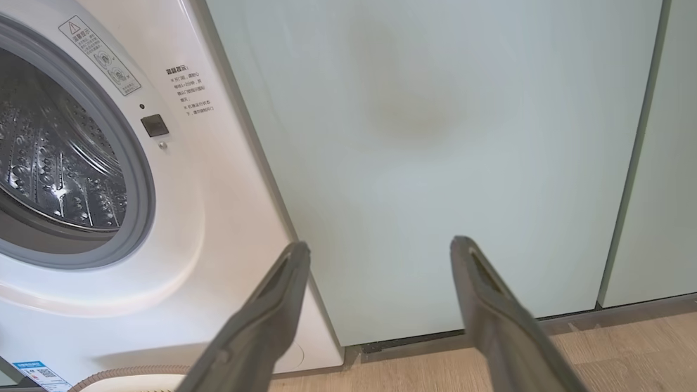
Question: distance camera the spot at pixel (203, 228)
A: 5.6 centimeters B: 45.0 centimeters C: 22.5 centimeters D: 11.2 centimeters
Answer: B

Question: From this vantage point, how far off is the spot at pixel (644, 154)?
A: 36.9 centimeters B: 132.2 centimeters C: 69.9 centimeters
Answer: A

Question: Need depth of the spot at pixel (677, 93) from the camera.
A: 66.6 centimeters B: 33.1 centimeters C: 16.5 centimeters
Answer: B

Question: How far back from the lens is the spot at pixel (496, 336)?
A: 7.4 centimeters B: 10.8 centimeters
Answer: A

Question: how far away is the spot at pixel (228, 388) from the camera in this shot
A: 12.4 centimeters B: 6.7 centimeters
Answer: B

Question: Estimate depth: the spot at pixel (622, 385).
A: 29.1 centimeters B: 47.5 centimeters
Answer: B

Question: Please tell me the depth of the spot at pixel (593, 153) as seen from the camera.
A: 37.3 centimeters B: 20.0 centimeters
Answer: A

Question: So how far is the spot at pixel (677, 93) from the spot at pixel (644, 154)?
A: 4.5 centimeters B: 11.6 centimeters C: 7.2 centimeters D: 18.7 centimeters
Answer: C

